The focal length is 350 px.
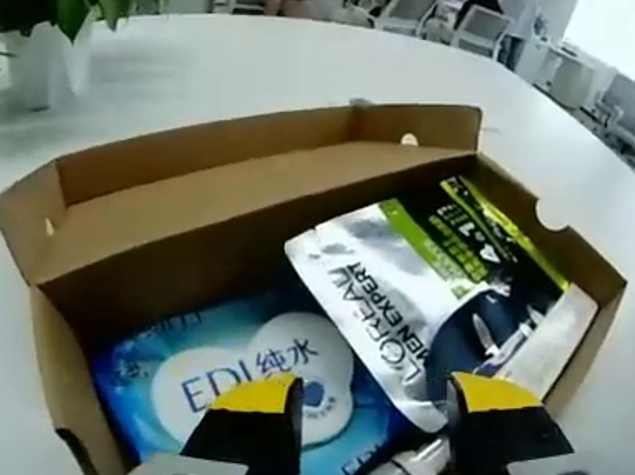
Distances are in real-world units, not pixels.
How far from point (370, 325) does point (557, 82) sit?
5.039m

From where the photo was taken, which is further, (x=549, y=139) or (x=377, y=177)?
(x=549, y=139)

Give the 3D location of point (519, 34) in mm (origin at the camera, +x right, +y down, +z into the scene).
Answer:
(1939, -2058, 2674)

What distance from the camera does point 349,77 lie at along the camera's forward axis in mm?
553

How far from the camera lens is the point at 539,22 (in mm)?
2789

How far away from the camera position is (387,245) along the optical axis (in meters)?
0.188

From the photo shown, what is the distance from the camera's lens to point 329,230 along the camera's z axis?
188mm

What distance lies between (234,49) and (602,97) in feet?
15.958

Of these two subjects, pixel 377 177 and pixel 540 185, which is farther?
pixel 540 185

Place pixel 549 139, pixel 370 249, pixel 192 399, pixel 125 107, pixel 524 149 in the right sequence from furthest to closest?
pixel 549 139 > pixel 524 149 > pixel 125 107 > pixel 370 249 > pixel 192 399

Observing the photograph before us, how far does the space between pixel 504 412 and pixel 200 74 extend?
0.553 metres

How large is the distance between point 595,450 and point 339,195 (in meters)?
0.262

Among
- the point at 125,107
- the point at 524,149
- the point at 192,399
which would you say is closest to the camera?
the point at 192,399

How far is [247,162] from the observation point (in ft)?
1.003

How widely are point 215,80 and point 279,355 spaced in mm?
431

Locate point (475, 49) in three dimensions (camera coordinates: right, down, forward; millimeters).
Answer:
(1401, -1750, 2677)

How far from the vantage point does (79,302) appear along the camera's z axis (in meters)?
0.131

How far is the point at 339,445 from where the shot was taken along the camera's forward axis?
0.493 ft

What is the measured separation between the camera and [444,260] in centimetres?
18.8

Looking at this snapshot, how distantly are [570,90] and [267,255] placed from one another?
4961mm

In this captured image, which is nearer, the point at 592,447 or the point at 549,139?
the point at 592,447

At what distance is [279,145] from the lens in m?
0.324

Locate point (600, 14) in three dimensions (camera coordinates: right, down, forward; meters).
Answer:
(4.081, -3.401, 3.178)
